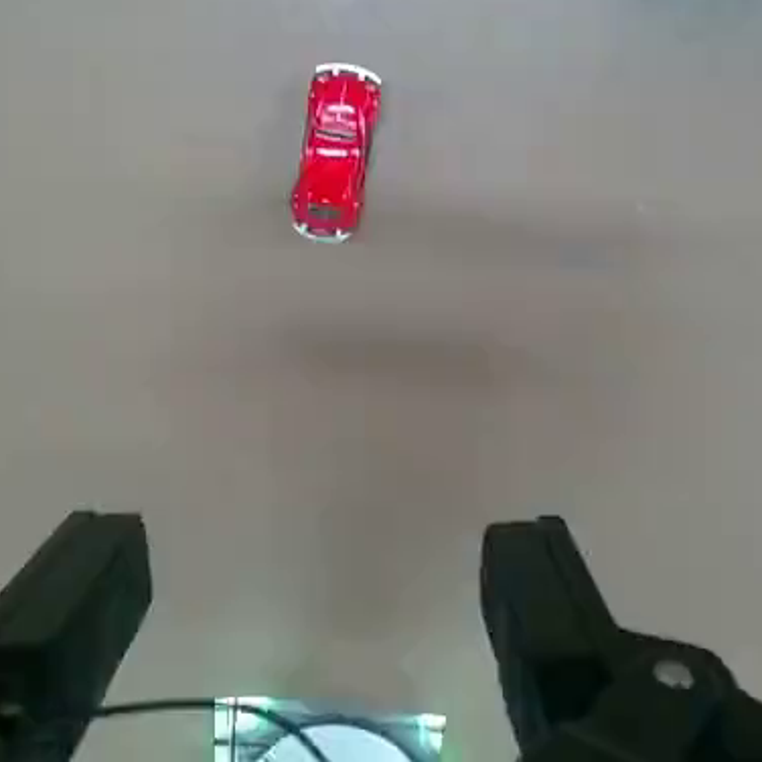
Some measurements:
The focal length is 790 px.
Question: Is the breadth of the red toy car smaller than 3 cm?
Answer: Nope.

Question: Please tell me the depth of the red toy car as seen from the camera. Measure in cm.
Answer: 49 cm.

